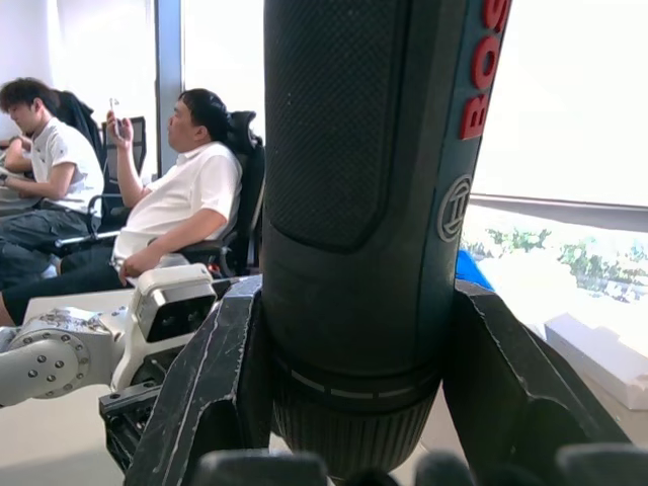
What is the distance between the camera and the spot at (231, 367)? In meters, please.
0.061 m
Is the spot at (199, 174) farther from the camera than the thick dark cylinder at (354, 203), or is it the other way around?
The spot at (199, 174)
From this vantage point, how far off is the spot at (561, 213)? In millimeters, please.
844 mm
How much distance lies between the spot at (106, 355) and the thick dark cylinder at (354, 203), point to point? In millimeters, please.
333 mm
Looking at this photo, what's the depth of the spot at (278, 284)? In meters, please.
0.071 m
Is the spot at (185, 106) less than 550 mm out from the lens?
No
